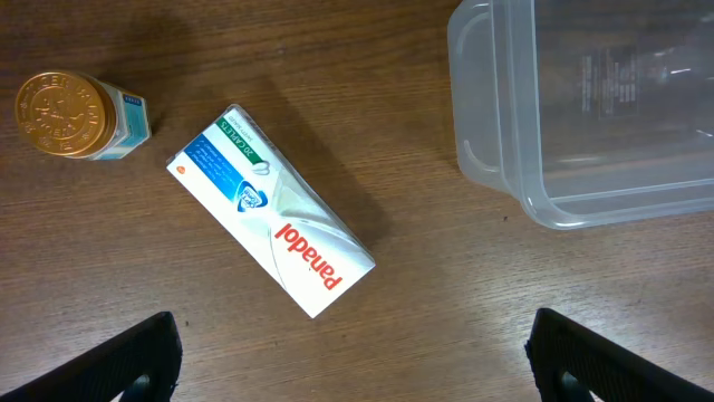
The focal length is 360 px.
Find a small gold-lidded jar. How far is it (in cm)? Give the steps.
Pixel: (68, 114)
Endpoints: (75, 158), (90, 77)
Span in the image = √((90 - 75)² + (158 - 77)²) = 82 px
Real span ≈ 3.8 cm
Depth = focal length × real span / span in the image = 360 × 3.8 / 82 = 16.7 cm
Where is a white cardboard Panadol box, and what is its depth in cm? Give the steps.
Pixel: (273, 212)
Endpoints: (200, 134), (342, 293)
Span in the image = √((342 - 200)² + (293 - 134)²) = 213 px
Real span ≈ 11.9 cm
Depth = focal length × real span / span in the image = 360 × 11.9 / 213 = 20.1 cm
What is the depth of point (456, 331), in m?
0.257
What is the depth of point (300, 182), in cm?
20.9
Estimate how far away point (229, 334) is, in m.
0.240
